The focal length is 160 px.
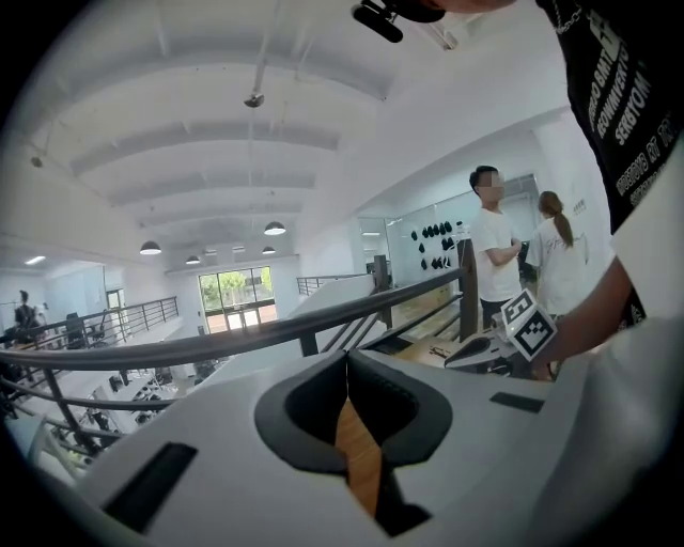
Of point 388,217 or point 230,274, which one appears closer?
point 388,217

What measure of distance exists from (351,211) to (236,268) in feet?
15.703

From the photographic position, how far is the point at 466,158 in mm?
1368

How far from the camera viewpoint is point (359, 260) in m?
3.602

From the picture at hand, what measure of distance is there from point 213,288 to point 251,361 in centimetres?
516.8

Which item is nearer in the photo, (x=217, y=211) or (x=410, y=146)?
(x=410, y=146)

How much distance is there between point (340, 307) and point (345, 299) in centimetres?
170.4

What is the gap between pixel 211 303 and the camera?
514.5 centimetres

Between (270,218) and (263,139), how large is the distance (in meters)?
3.349

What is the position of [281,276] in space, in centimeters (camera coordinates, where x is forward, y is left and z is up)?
(600.0, 238.2, -14.8)

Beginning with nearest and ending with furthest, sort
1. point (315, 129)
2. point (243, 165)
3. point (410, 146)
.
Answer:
point (410, 146) < point (315, 129) < point (243, 165)

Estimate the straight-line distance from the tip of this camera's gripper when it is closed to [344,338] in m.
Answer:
2.300

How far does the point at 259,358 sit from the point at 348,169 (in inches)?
132.62

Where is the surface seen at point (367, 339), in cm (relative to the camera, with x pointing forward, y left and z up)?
(238.7, -36.9, -104.2)

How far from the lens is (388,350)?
2.128 metres

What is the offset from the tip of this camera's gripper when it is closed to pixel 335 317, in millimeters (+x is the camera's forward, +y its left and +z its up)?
(508, 40, -125)

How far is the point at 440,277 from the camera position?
1044mm

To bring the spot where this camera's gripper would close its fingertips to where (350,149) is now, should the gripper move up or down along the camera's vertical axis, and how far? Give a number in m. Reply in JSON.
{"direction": "up", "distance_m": 2.332}

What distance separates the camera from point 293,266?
20.310 ft

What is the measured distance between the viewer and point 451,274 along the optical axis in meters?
1.147

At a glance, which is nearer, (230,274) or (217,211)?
(217,211)

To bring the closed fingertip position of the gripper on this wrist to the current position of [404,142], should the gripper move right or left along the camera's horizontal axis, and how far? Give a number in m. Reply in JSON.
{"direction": "right", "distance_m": 0.765}

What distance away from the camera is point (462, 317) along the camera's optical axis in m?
1.249

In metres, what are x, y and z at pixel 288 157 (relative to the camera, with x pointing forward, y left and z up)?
(2.943, 1.188, 2.474)

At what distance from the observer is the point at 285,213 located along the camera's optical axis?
5.058 meters

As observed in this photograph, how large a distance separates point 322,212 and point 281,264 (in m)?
3.002

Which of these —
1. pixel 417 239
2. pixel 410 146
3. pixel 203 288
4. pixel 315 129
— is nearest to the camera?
pixel 410 146
